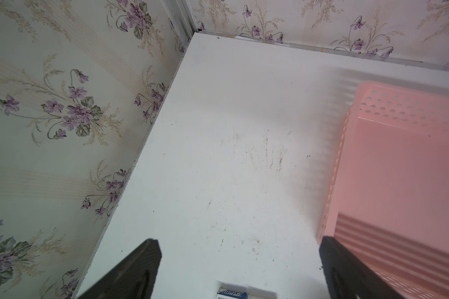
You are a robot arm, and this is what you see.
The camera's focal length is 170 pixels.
Right or left: which way to slide the gripper toward the pink basket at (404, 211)? Tell me briefly.
Answer: For the pink basket, it's right.
How far to go forward till I'm level with the pink basket? Tell me briefly.
Answer: Close to 14.2 centimetres.
